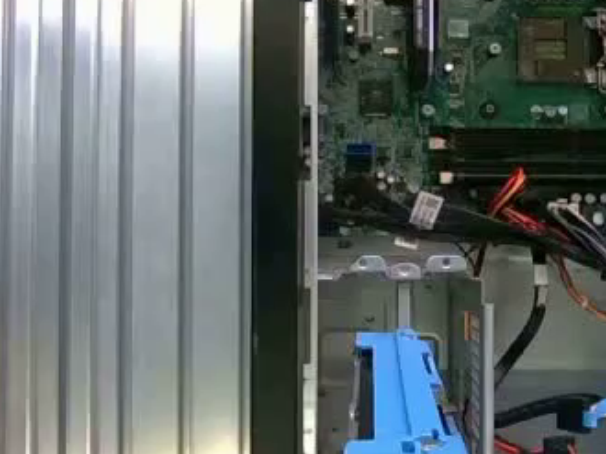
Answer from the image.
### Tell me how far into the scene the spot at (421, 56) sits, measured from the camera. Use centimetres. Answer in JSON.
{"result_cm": 38.8}

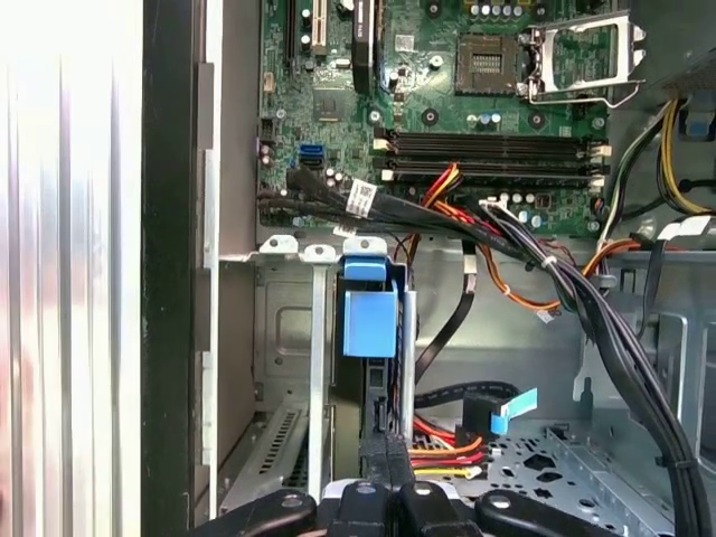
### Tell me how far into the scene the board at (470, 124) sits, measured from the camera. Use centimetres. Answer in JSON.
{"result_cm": 31.1}

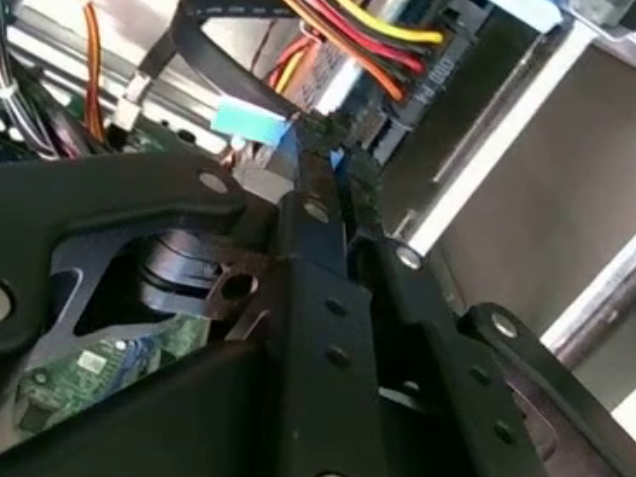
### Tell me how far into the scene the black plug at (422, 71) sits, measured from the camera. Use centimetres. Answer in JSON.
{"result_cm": 15.1}

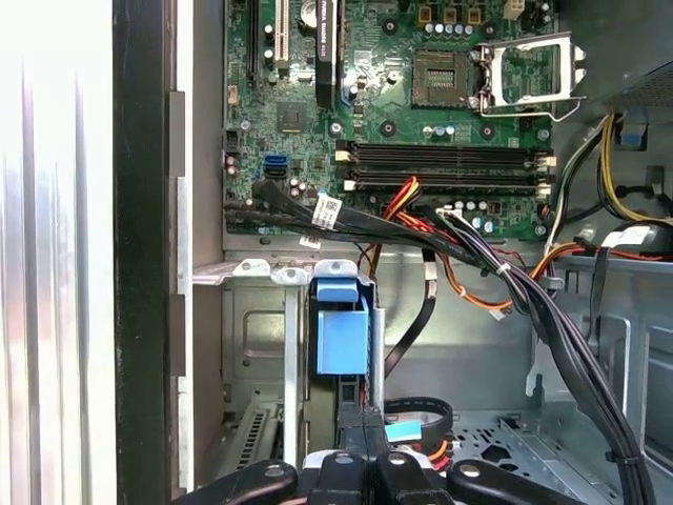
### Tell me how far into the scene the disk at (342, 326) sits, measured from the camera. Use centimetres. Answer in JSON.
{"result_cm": 17.2}

